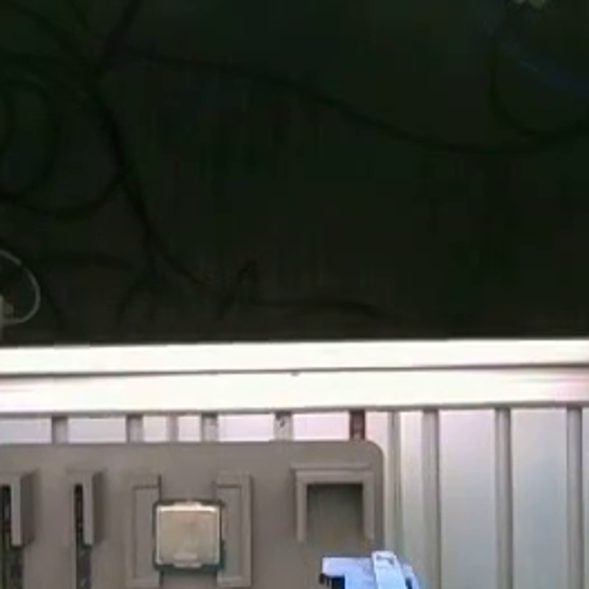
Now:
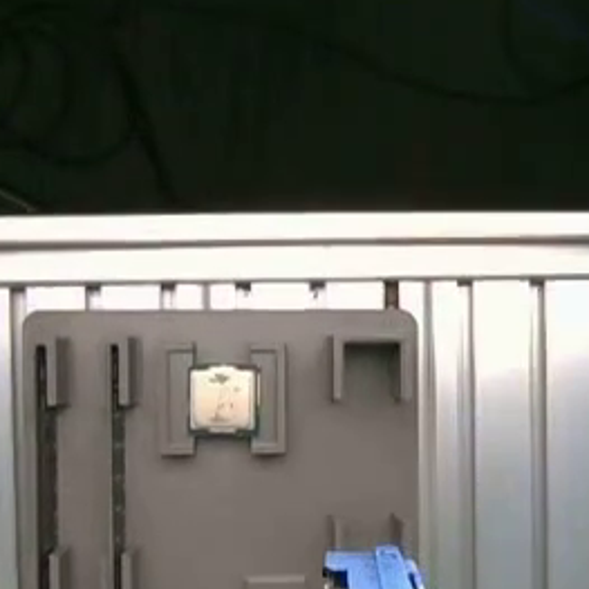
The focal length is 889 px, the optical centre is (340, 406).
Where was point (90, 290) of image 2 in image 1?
[56, 421]
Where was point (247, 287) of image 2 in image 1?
[213, 418]
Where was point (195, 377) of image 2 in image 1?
[161, 512]
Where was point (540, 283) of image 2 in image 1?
[507, 410]
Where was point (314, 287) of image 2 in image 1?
[280, 418]
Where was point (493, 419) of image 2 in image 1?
[459, 546]
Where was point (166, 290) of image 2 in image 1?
[133, 421]
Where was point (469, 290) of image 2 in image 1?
[435, 418]
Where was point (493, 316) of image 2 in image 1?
[459, 444]
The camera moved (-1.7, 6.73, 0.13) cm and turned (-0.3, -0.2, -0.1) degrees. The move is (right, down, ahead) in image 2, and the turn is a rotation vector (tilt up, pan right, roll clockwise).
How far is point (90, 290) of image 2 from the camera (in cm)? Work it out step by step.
In image 1: (56, 421)
Lens distortion: small
Without the rotation = (56, 421) rotated by (0.3, 0.2, 0.1) degrees = (59, 416)
Shift in y = 416 - 290 = 126 px
Pixels from centre = 416 - 406 = 10 px
Depth = (focal length * move down - pixels from centre * move ahead) / shift = (889 * 6.73 - 10 * 0.13) / 126 = (5982.97 - 1.3) / 126 = 5981.67 / 126 = 47.5 cm
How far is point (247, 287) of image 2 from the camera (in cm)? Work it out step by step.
In image 1: (213, 418)
Lens distortion: small
Without the rotation = (213, 418) rotated by (0.3, 0.2, 0.1) degrees = (216, 413)
Shift in y = 413 - 287 = 126 px
Pixels from centre = 413 - 406 = 7 px
Depth = (focal length * move down - pixels from centre * move ahead) / shift = (889 * 6.73 - 7 * 0.13) / 126 = (5982.97 - 0.91) / 126 = 5982.06 / 126 = 47.5 cm
